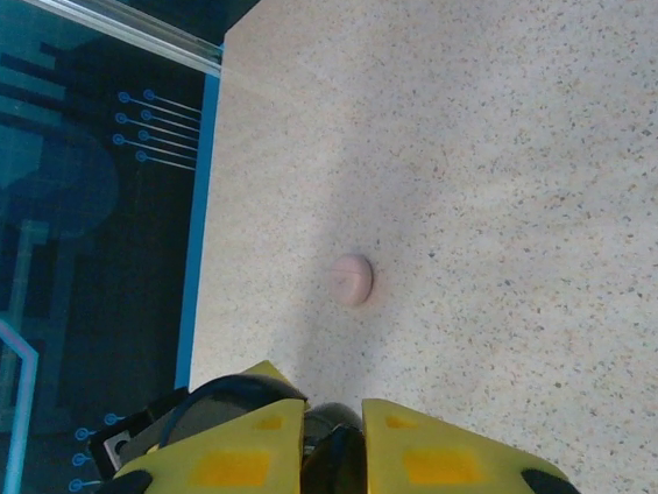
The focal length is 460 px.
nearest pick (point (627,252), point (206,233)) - point (627,252)
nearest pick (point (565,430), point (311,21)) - point (565,430)
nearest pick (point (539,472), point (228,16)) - point (539,472)
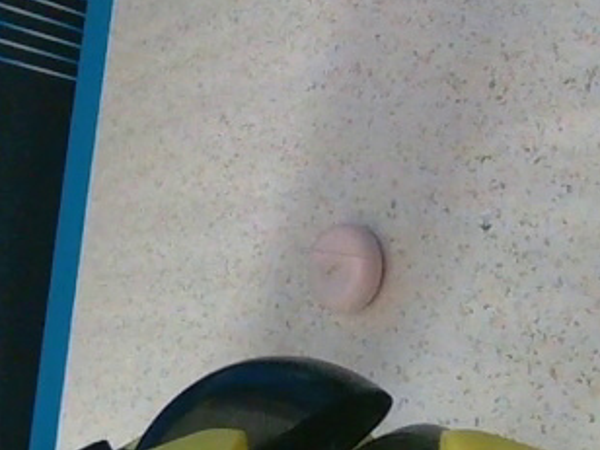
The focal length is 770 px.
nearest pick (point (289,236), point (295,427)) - point (295,427)
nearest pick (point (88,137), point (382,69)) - point (382,69)
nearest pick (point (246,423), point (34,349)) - point (246,423)
